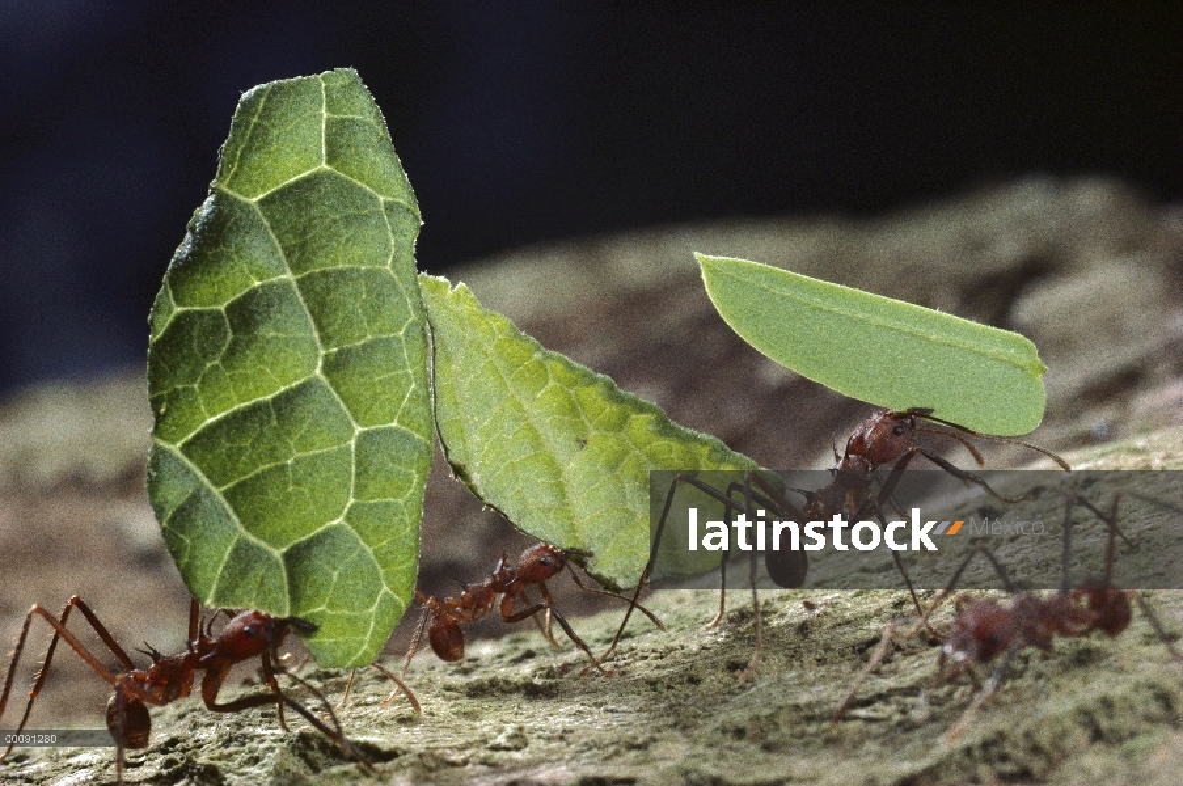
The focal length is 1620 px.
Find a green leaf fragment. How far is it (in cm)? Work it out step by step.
Position in the image: (295, 375)
Endpoints: (300, 81), (316, 658)
Size in the image = sqrt((316 - 300)^2 + (658 - 81)^2) = 577 px
Real size ≈ 1.6 cm
Depth = focal length * real size / size in the image = 1620 * 1.6 / 577 = 4.5 cm
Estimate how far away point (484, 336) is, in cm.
4.9
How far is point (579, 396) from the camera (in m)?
0.051
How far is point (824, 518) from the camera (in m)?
0.056
